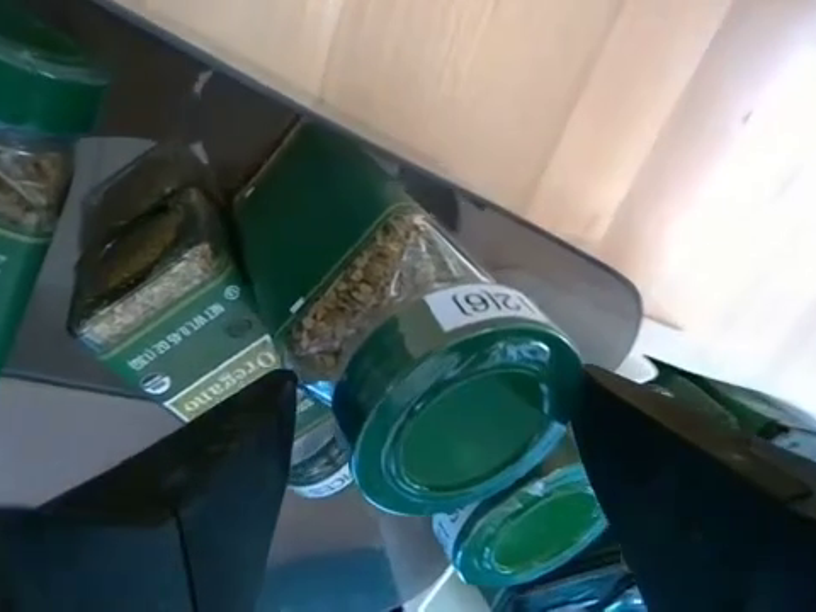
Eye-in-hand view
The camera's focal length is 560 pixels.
**Question:** Along the gripper frame's vertical axis, how far is the lid seen at <456, 398> from where the gripper points? Reply in plain English.
**Answer:** About 7 mm up.

**Question:** Exercise: find the lateral displacement from the fingertips to the green-lidded spice jar seen at <446, 359>. Reply in plain English.
**Answer:** That's 1 mm to the right.

**Question:** How far is the green-lidded spice jar seen at <446, 359> displaced vertically from the end effector's aim, in the end effector frame? Reply in plain English.
**Answer:** Looks like 16 mm up.

